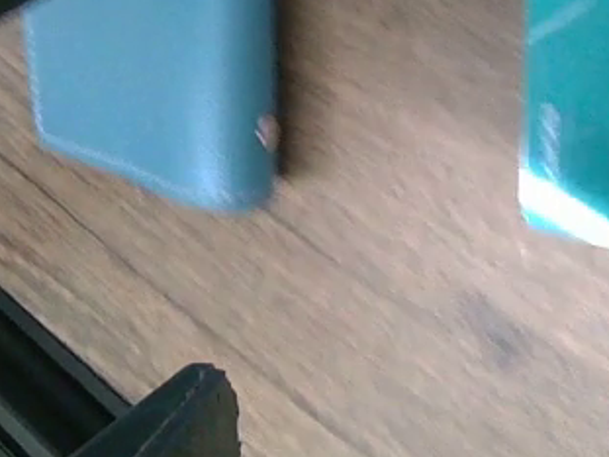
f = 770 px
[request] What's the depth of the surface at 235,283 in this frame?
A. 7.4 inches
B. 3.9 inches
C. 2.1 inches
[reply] A.
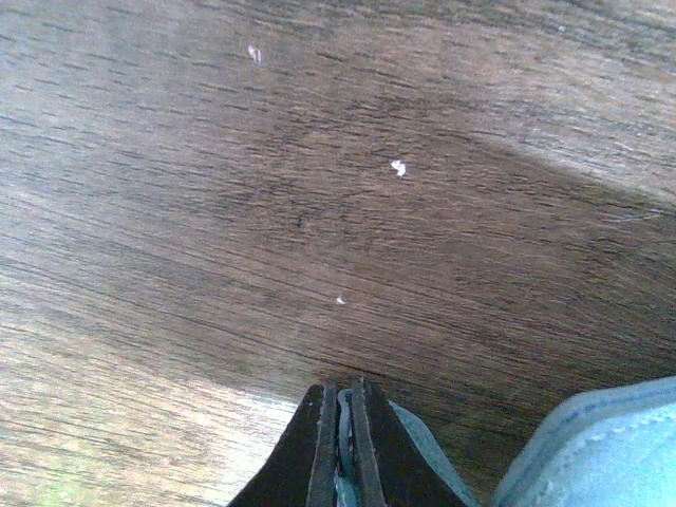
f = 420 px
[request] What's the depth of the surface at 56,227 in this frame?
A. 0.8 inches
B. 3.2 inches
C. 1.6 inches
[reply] B.
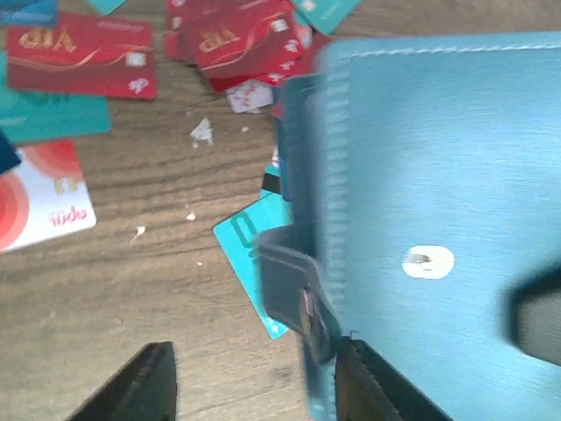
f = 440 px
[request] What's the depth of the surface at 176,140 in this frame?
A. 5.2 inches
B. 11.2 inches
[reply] B.
